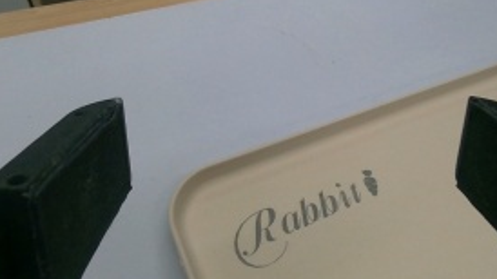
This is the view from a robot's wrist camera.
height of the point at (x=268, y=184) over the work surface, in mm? 0
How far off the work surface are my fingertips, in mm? 125
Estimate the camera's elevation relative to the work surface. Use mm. 202
